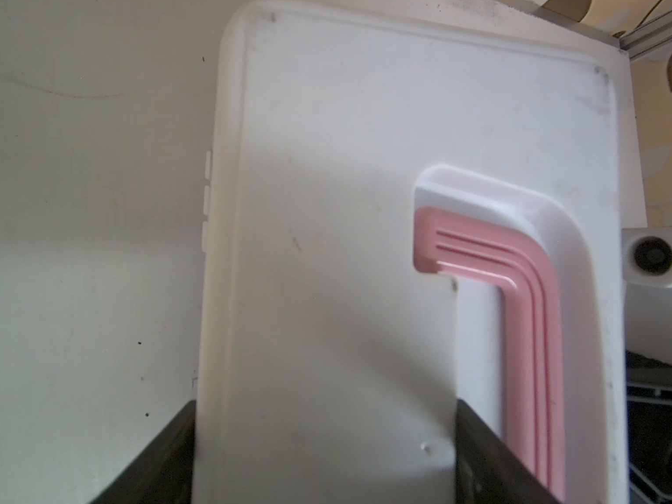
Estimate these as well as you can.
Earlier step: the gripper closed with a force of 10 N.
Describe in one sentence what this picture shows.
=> A white plastic object with a recess containing a pink ridged part is seen from above over a pale surface, with dark gripper fingers at the bottom.
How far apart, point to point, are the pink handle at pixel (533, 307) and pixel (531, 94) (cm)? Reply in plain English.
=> That's roughly 6.7 centimeters.
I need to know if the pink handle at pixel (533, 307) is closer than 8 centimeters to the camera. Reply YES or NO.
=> NO
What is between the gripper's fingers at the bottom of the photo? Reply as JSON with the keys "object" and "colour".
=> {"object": "flat plastic piece with rounded corners", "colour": "white"}
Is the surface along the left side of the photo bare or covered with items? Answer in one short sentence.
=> The surface on the left is bare, apart from a few small marks.
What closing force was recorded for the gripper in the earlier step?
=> 10 N
